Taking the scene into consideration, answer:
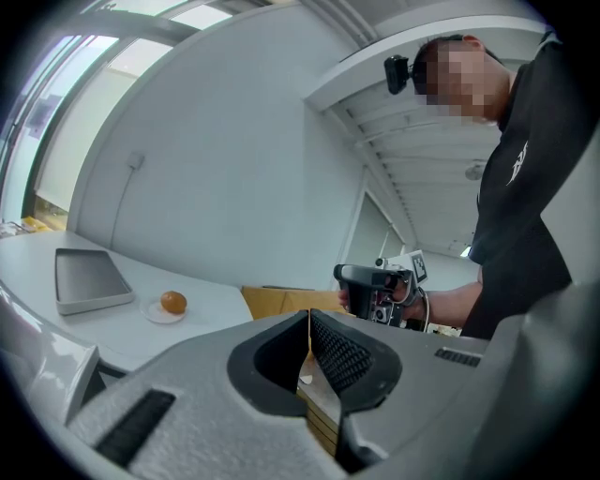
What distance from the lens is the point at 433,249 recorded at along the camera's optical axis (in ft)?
11.901

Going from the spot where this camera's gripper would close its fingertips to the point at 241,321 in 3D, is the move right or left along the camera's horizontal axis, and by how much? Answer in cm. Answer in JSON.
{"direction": "left", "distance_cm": 24.7}

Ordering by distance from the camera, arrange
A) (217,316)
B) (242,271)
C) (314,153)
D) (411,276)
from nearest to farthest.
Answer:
(411,276), (217,316), (242,271), (314,153)

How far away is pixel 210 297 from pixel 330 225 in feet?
4.174

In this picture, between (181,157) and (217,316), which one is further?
(181,157)

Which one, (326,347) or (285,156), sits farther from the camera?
(285,156)

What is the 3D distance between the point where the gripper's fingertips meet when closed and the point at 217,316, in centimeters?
54.2

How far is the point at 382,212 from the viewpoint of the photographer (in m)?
2.644

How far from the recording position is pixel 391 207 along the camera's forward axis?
2.603 m

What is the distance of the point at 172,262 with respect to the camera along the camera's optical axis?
692 millimetres

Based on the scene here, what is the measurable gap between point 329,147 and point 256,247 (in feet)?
4.104

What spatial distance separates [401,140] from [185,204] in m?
2.340

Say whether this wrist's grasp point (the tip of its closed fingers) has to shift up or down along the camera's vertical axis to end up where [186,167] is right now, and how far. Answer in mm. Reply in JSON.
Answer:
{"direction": "up", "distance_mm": 492}

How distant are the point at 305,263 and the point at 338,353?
4.309 feet

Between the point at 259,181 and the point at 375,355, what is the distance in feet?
3.574

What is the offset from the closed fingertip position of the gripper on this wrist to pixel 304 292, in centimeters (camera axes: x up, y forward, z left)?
(-45.6, 118.7, -1.7)

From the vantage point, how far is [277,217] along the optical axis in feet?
3.649

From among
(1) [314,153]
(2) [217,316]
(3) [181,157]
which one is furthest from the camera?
(1) [314,153]

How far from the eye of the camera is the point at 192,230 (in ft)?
2.460

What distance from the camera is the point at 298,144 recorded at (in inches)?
43.49

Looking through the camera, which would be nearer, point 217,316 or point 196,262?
point 217,316

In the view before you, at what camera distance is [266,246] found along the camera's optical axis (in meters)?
1.090

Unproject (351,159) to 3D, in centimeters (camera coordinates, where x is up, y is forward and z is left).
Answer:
(99.5, 157.3, -61.5)

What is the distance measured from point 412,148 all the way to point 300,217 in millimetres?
1785

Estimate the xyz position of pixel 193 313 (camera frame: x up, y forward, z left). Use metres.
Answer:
(-0.273, 0.411, 0.397)

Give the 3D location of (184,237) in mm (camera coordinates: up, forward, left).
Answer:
(12, 724, 721)

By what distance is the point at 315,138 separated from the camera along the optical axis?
1199mm
